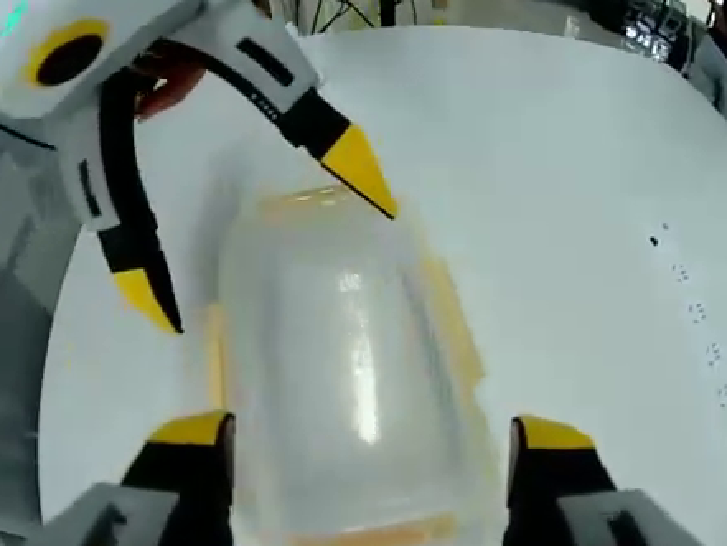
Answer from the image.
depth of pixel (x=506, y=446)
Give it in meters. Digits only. 0.18
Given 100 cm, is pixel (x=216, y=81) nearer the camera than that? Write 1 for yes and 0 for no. 1
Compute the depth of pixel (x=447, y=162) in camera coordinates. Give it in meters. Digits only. 0.30
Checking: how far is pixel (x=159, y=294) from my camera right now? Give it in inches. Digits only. 6
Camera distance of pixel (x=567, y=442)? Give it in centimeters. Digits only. 8
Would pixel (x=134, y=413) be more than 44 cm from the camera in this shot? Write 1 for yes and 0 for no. 0
